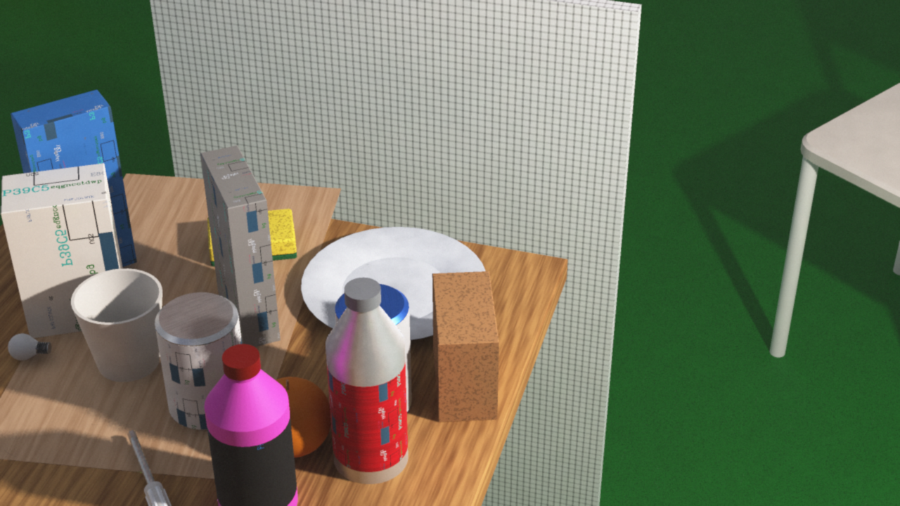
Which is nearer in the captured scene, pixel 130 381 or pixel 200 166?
pixel 130 381

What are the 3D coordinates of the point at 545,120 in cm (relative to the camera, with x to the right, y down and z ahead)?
(11.9, -16.6, 179.1)

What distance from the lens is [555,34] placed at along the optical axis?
1716mm

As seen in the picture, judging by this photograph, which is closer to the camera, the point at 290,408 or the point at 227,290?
the point at 290,408

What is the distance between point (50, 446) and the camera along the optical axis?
1.301 meters

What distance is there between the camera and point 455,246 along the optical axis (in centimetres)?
152.1

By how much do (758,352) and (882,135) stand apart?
485 mm

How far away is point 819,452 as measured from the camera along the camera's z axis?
244.1 cm

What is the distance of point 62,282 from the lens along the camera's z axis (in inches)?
54.78

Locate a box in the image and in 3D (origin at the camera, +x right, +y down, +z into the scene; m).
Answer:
(465,346), at (0.013, 0.083, 1.272)

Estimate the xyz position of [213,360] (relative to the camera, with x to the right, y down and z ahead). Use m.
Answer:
(-0.209, 0.095, 1.266)

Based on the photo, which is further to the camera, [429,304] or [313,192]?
[313,192]

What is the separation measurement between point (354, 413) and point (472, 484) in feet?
0.431

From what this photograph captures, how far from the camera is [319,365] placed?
54.70 inches

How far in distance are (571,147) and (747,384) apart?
943 mm

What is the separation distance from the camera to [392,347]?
3.906ft

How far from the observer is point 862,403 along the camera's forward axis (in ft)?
8.330

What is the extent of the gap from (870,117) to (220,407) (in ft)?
5.270

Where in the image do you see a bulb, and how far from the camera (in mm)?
(27, 347), 1382 mm
